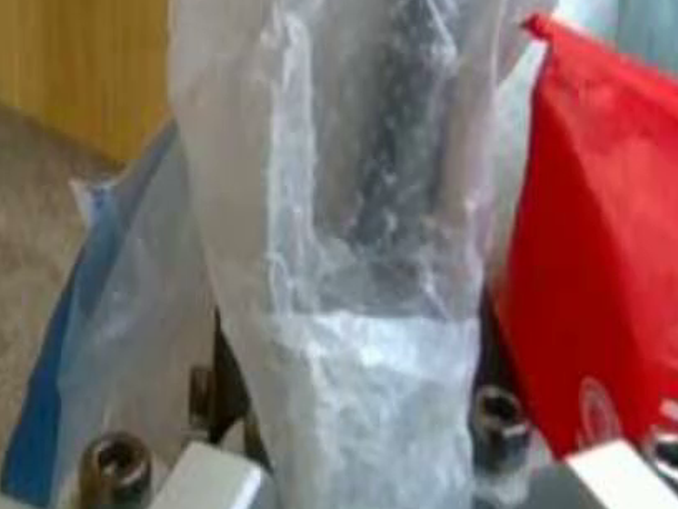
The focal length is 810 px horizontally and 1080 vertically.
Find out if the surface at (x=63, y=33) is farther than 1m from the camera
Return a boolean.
false
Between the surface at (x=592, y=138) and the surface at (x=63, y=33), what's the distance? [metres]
0.353m
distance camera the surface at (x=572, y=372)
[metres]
0.142m
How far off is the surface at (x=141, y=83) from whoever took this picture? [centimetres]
43.3cm
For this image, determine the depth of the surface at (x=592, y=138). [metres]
0.138m
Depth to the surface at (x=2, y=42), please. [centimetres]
43.9cm
